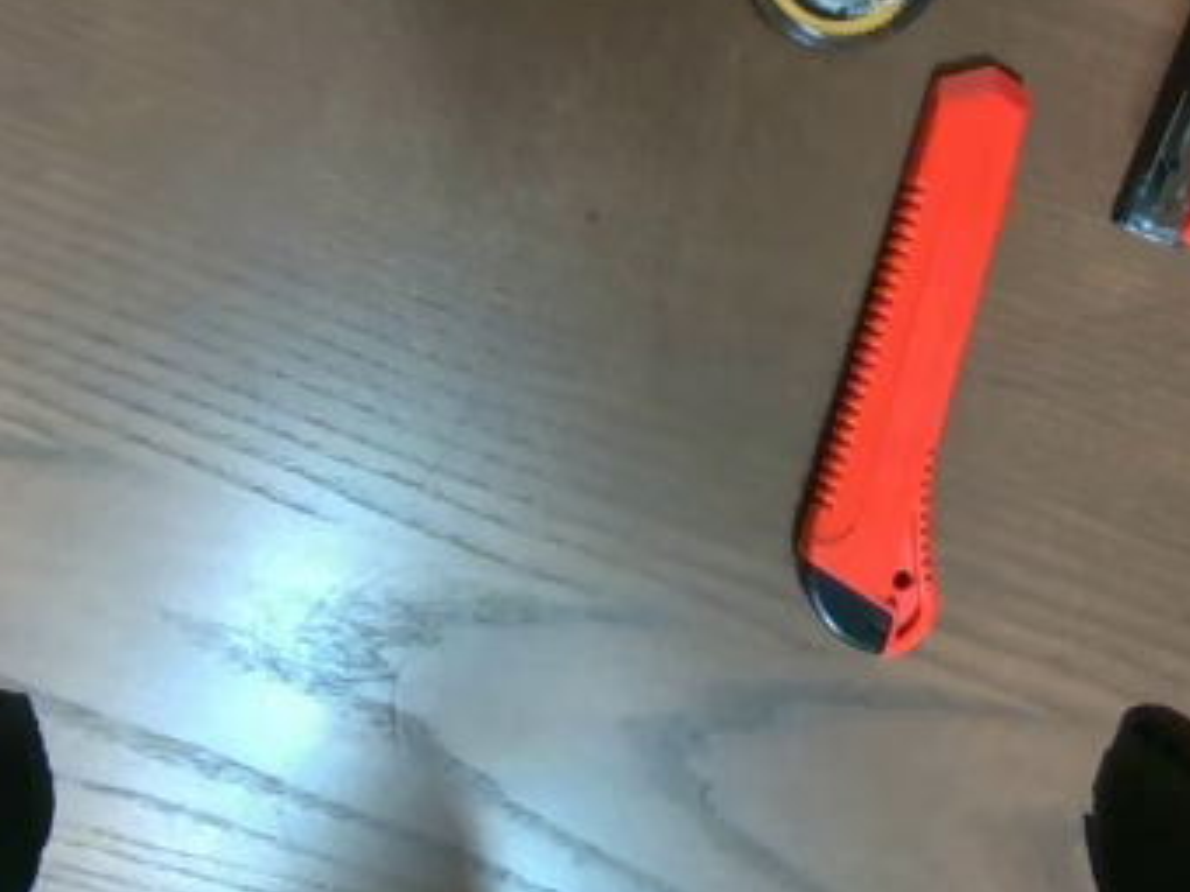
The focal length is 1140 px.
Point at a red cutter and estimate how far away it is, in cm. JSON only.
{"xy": [862, 533], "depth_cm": 28.3}
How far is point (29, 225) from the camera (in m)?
0.27
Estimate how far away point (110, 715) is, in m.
0.29
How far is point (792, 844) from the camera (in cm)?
31.1
